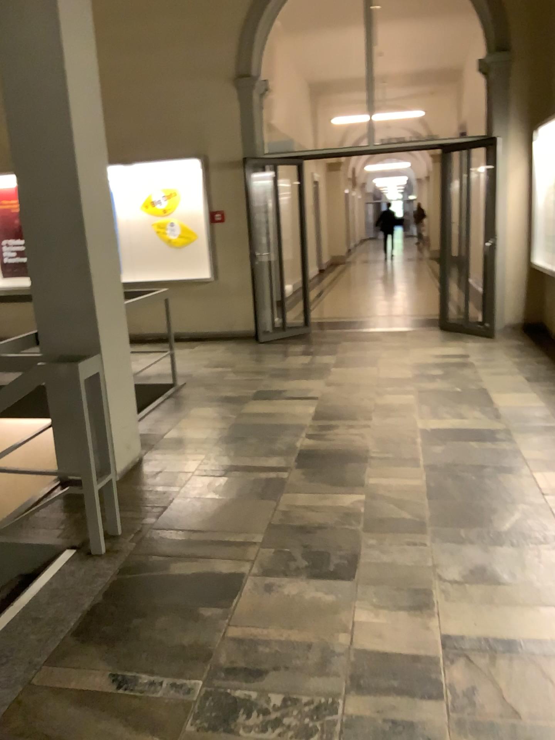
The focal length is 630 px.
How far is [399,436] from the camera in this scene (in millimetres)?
4090

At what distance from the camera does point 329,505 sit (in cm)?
318

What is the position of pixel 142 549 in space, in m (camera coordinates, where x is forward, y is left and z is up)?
(2.86, 0.63, -0.83)

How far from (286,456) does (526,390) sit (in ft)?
7.14

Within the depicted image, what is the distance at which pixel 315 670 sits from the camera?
2.03 metres

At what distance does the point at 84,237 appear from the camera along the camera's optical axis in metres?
3.36

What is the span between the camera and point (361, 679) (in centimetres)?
199

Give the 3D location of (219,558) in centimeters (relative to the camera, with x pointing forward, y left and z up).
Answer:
(275, 26, -83)

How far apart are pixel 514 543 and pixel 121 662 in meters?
1.69

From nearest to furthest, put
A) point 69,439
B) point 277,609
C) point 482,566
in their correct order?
point 277,609, point 482,566, point 69,439

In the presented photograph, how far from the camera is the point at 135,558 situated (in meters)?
2.78

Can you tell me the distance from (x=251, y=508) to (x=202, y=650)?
1.08 m

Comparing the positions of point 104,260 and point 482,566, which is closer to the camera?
point 482,566

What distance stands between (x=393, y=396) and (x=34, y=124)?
10.3 feet

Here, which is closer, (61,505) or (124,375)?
(61,505)

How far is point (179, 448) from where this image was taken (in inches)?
164

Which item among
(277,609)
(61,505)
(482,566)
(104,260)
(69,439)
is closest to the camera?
(277,609)

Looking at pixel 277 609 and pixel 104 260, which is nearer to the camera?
pixel 277 609

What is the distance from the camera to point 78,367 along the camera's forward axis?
272 cm

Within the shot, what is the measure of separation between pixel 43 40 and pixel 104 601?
2.67 meters

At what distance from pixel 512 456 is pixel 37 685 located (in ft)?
9.01

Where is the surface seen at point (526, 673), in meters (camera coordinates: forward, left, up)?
(1.97, -0.78, -0.96)

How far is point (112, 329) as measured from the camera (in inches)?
147
